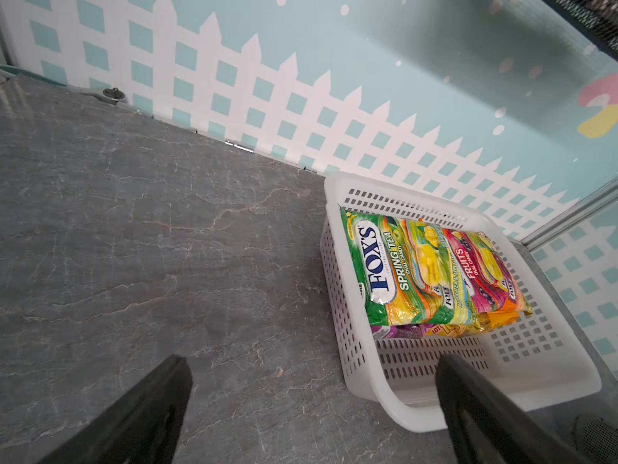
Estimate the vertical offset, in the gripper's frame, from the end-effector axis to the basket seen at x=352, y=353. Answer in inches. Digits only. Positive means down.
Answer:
5
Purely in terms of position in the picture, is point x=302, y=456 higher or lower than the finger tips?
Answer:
lower
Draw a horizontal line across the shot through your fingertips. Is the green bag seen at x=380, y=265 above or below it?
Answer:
above
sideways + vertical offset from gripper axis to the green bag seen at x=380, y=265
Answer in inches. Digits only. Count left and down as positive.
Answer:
(-3, 3)
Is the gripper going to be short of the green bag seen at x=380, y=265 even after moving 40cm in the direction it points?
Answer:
no
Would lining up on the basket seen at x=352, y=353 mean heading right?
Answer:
yes
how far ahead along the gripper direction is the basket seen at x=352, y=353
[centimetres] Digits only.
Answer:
11
